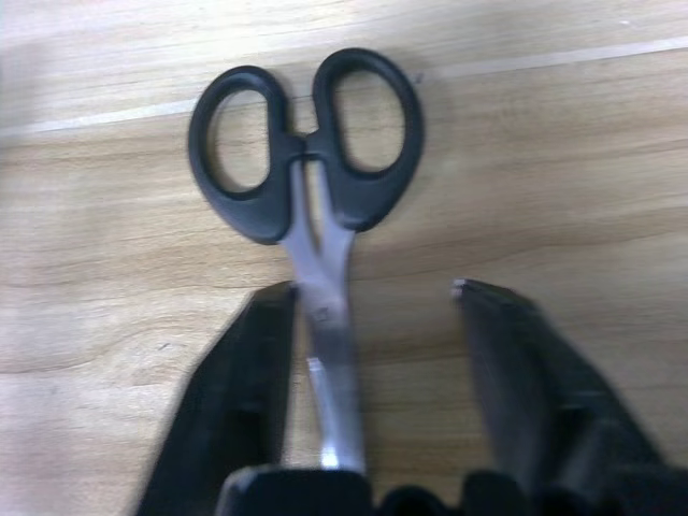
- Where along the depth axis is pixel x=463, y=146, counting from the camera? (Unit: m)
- It's 0.122m away.
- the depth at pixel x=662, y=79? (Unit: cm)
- Maybe 11.8cm.
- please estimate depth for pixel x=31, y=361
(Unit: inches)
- About 4.8in from the camera.
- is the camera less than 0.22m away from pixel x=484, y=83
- Yes
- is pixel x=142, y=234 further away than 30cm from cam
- No
